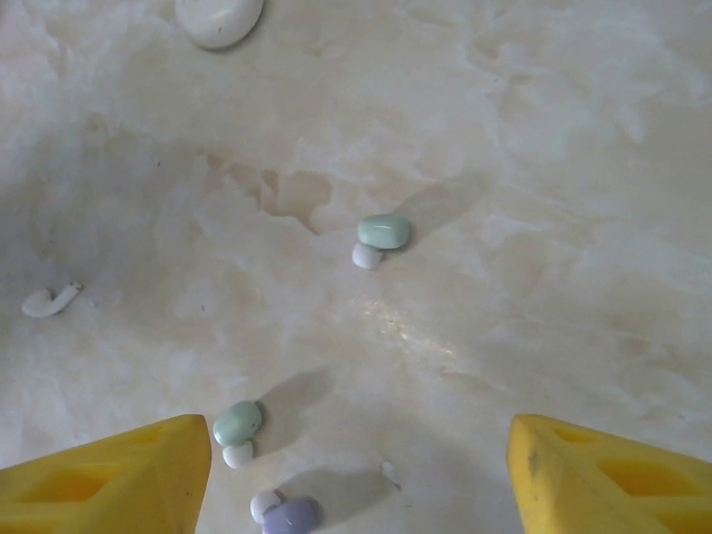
the whitish rounded case at x=219, y=17 z-depth (millimetres) = 222
farther target (the lilac bud at x=292, y=515, the whitish bud at x=45, y=302) = whitish bud
point x=175, y=170 camera depth (millimetres) = 235
real distance point x=104, y=92 to the lilac bud at x=292, y=515 (millimetres) = 259
Euclidean distance the whitish rounded case at x=219, y=17 to point x=671, y=83 (millimetres) = 208
point x=175, y=170 / the whitish bud at x=45, y=302 distance (millimetres) = 104
viewer distance to point x=104, y=92 (millimetres) = 264
